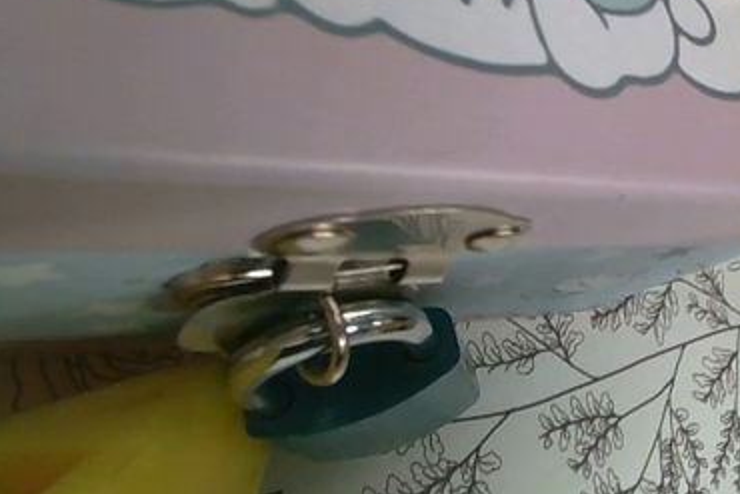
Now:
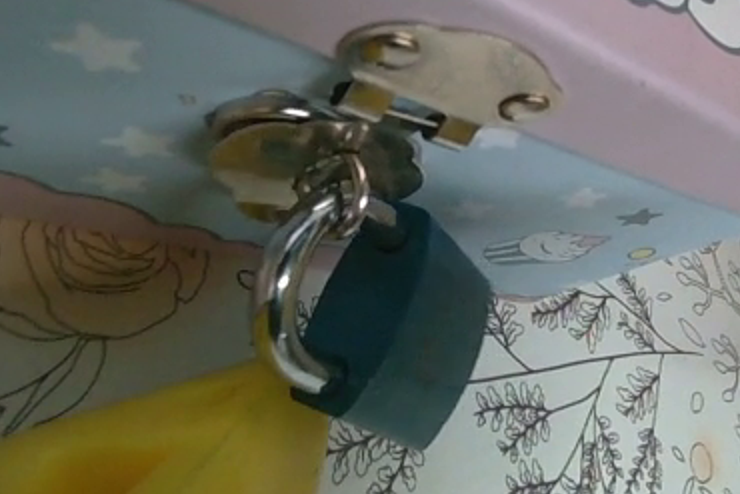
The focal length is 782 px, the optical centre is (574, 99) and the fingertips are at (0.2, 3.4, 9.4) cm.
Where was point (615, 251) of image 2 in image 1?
[660, 273]
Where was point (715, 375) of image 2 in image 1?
out of view
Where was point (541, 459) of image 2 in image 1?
[616, 467]
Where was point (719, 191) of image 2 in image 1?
out of view
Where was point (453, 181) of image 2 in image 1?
[457, 272]
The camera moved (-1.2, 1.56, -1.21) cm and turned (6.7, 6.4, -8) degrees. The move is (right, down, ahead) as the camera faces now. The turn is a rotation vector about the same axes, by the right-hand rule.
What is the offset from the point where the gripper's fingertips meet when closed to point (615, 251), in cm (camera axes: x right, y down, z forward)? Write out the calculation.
In image 1: (660, 273)
Lens distortion: small
Without the rotation = (660, 273) rotated by (-6.7, -6.4, 8) degrees = (542, 375)
Disparity in y = 375 - 251 = 124 px
Pixels from centre = 375 - 99 = 276 px
Depth = (focal length * move down - pixels from centre * move ahead) / disparity = (782 * 1.56 - 276 * (-1.21)) / 124 = (1219.92 - (-333.96)) / 124 = 1553.88 / 124 = 12.5 cm
Right of the camera = (x - centre x) * depth / focal length = (615 - 574) * 12.5 / 782 = 0.7 cm
Down from the camera = (y - centre y) * depth / focal length = (251 - 99) * 12.5 / 782 = 2.4 cm
Offset = (right, down, depth) - fingertips = (0.7, 2.4, 12.5) - (0.2, 3.4, 9.4) = (0.5, -1.0, 3.1) cm
Between the fingers? no
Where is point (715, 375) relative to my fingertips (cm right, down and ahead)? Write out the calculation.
In image 1: out of view, so can't triangulate
Depth by eye ≈ 20.1 cm
Right of the camera = (x - centre x) * depth / focal length = (715 - 574) * 20.1 / 782 = 3.6 cm
Down from the camera = (y - centre y) * depth / focal length = (375 - 99) * 20.1 / 782 = 7.1 cm
Offset = (right, down, depth) - fingertips = (3.6, 7.1, 20.1) - (0.2, 3.4, 9.4) = (3.4, 3.7, 10.7) cm
Between the fingers? no
